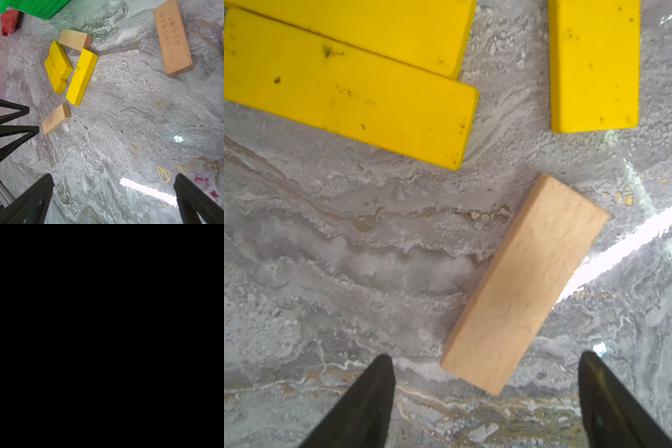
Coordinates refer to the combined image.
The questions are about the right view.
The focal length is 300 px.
[INFO] tool tip to the wood block located at (524, 281) along axis (inches): 1.3
[INFO] sideways and up-down fingertip shift to the wood block located at (524, 281) (inches): 0.6 right and 0.2 up
